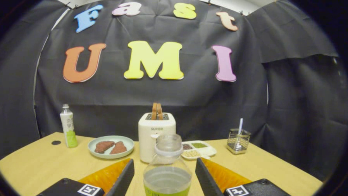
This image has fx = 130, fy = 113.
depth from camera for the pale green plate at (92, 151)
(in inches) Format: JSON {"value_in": 14.0}
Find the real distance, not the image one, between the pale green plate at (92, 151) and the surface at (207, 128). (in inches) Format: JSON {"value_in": 24.5}
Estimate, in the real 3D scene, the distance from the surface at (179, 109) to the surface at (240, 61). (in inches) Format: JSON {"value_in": 24.9}
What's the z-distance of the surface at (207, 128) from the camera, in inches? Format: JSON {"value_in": 28.1}
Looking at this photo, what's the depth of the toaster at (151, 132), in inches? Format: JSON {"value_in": 13.7}
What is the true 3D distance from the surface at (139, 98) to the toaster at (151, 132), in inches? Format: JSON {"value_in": 13.5}
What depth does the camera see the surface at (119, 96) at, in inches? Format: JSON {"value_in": 24.7}
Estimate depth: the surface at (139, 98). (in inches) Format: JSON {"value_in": 25.5}
